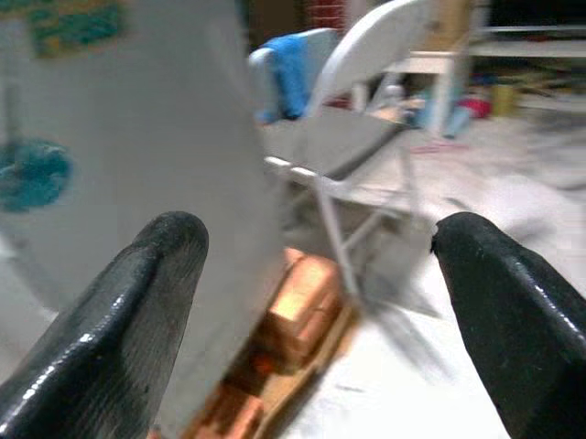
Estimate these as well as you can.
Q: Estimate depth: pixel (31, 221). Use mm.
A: 346
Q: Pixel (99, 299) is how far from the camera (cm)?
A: 6.2
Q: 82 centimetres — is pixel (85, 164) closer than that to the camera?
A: yes
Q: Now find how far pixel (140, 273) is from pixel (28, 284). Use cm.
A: 39.4
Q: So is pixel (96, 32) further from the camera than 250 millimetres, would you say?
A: yes
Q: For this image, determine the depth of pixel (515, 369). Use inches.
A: 2.7
